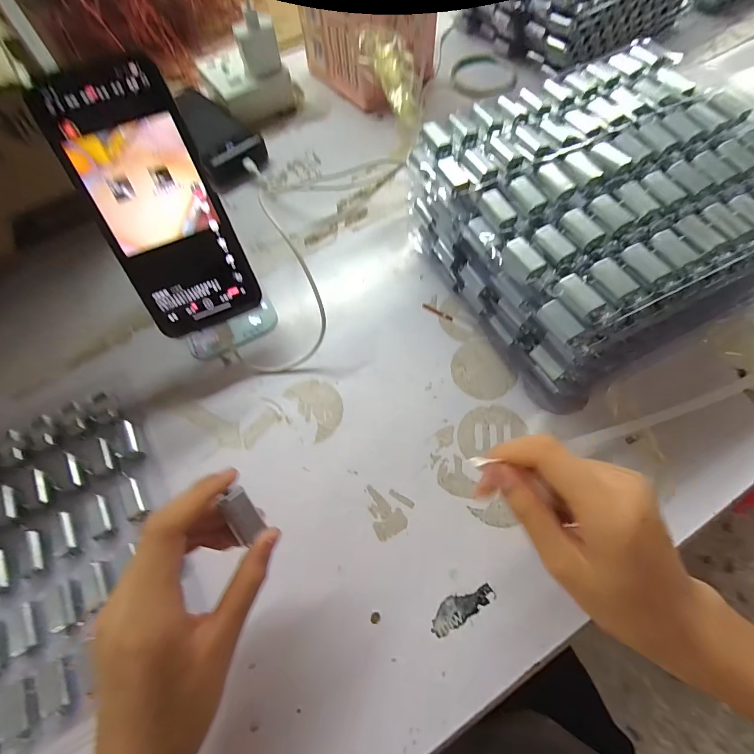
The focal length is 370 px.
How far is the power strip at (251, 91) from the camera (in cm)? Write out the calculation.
Edge pixels: (210, 97), (285, 66)
Physical size parallel to the image plane ≈ 10.3 cm
Size in the image = √((285 − 210)² + (97 − 66)²) = 81 px
Distance from the camera = focal length × physical size / size in the image = 370 × 10.3 / 81 = 47.0 cm
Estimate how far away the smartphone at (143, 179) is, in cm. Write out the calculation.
Edge pixels: (80, 64), (212, 326)
Physical size parallel to the image plane ≈ 21.0 cm
Size in the image = √((212 − 80)² + (326 − 64)²) = 293 px
Distance from the camera = focal length × physical size / size in the image = 370 × 21.0 / 293 = 26.5 cm
